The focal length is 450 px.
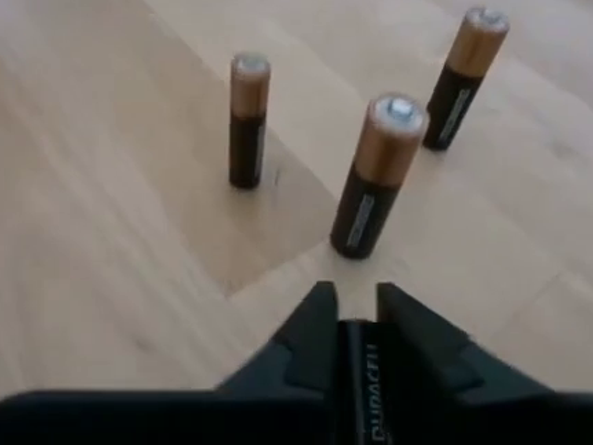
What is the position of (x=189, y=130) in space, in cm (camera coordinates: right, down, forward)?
(-3.6, -3.1, 15.2)

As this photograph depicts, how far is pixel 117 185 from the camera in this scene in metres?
0.134

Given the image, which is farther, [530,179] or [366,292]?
[530,179]

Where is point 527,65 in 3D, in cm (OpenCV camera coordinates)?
(11.0, -7.5, 20.8)

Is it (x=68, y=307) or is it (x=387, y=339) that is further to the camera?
(x=68, y=307)

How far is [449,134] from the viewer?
0.512 ft

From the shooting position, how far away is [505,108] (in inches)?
7.23

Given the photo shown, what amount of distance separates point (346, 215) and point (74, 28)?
5.54 inches

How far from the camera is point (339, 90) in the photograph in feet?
0.579

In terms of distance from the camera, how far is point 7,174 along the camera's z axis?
13.2 cm

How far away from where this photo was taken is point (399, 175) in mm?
102

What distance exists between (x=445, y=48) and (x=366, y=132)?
0.138 meters

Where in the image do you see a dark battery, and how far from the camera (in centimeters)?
(363, 409), 8.7 centimeters

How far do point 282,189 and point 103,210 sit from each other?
2.04 inches

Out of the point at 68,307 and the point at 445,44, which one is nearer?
the point at 68,307

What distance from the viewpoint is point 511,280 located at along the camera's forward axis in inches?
5.07

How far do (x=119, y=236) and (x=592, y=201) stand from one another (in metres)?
0.157

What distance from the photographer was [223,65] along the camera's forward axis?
17.7 centimetres
